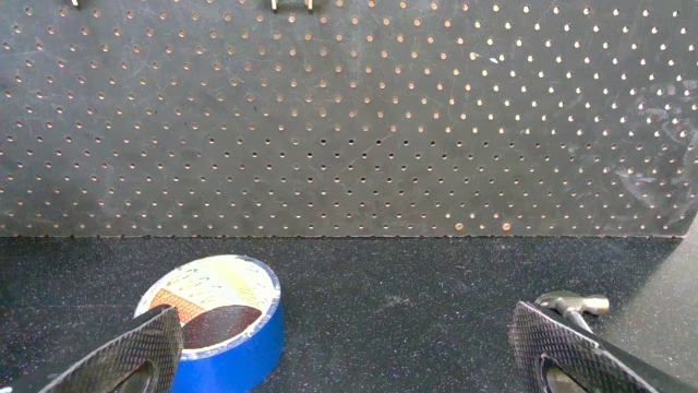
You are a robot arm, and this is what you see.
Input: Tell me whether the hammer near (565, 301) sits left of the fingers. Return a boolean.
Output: false
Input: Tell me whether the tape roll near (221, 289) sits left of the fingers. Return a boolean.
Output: true
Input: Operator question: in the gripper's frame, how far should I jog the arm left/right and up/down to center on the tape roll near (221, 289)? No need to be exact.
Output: 10 centimetres to the left, 12 centimetres down
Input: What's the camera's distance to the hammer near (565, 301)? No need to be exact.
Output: around 29 centimetres
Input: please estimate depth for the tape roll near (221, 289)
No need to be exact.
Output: around 28 centimetres
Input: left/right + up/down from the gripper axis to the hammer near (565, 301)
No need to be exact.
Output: 17 centimetres to the right, 13 centimetres down
